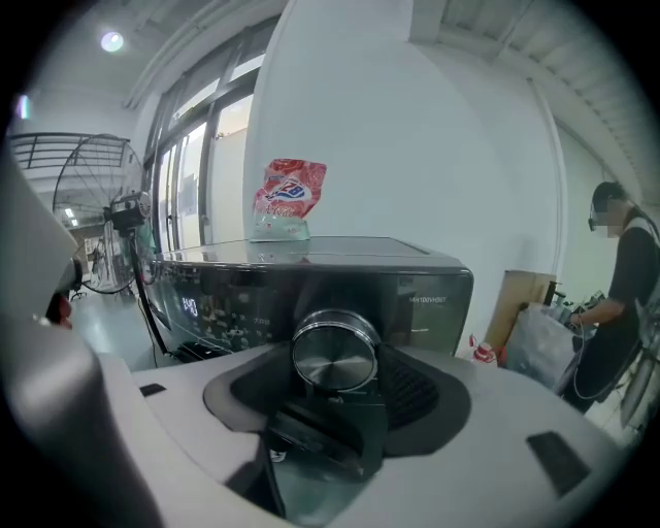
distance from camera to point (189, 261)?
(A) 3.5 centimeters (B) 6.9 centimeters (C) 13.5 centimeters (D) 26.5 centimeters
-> (C) 13.5 centimeters
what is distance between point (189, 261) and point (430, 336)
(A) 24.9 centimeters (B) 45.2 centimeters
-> (A) 24.9 centimeters
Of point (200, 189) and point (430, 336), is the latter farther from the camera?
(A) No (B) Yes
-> (A) No
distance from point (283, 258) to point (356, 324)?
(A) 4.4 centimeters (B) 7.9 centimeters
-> (B) 7.9 centimeters
